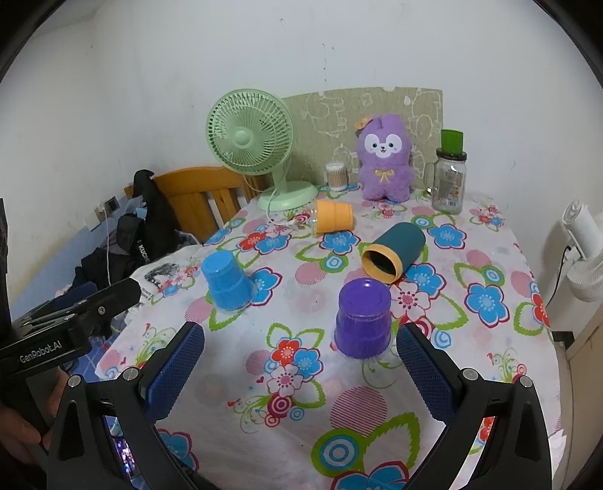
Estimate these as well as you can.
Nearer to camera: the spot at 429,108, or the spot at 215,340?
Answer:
the spot at 215,340
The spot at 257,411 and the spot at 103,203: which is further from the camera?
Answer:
the spot at 103,203
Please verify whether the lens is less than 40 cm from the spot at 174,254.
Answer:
nope
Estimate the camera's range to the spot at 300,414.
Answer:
20.9 cm
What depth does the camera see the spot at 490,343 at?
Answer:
20.7 cm
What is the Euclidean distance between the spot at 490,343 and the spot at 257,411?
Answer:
30.0 cm
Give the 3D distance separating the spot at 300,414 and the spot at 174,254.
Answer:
74.8 cm
